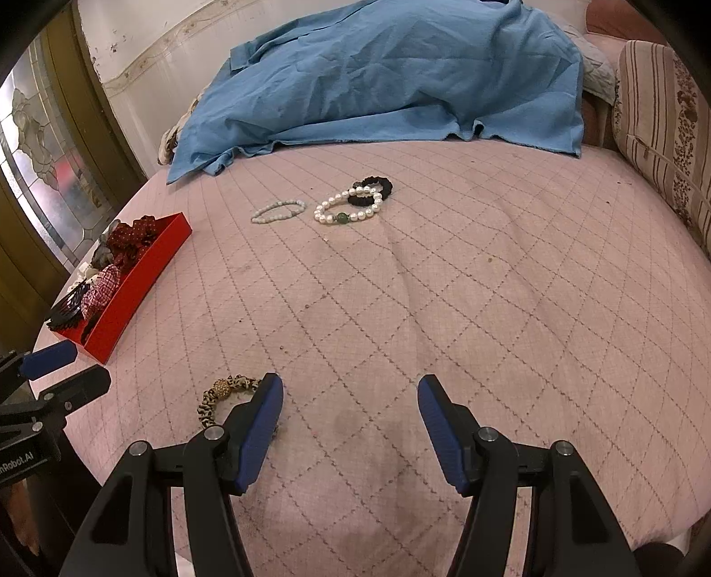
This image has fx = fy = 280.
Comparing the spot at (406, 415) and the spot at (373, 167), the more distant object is the spot at (373, 167).
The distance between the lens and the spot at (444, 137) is 42.1 centimetres.
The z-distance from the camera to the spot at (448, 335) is 18.1 centimetres.
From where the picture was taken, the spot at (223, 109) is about 51.5 centimetres away.
